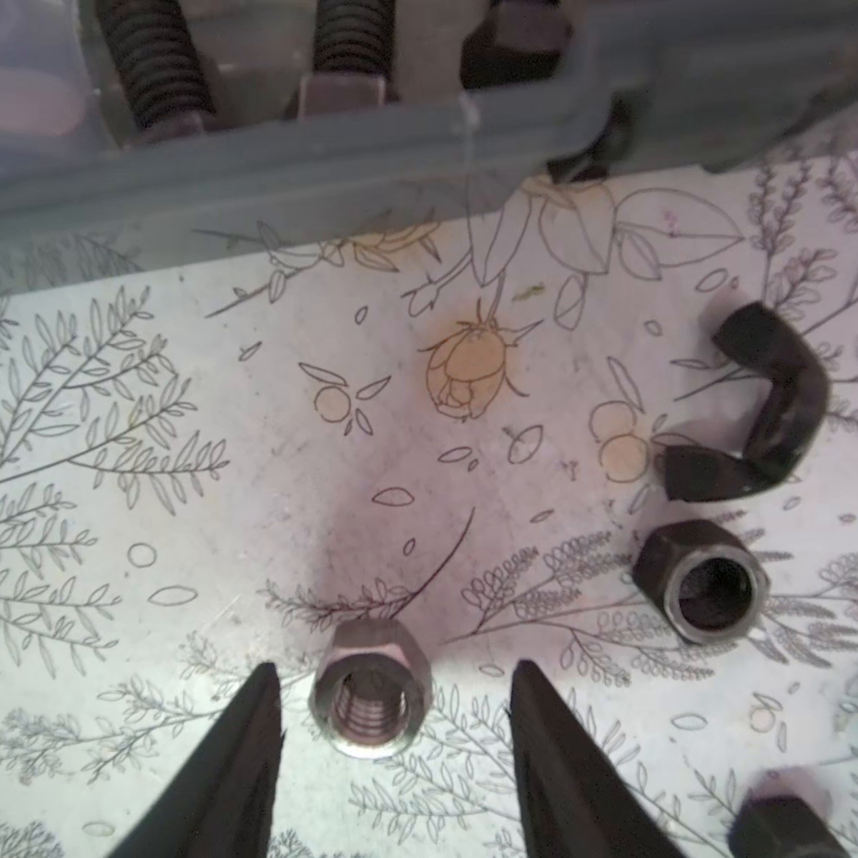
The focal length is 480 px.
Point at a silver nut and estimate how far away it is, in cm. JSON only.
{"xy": [373, 683], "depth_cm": 10.6}
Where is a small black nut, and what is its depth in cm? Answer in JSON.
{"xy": [698, 573], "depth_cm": 10.0}
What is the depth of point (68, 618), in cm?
11.4
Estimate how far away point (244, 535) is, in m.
0.110
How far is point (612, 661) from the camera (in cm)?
11.1
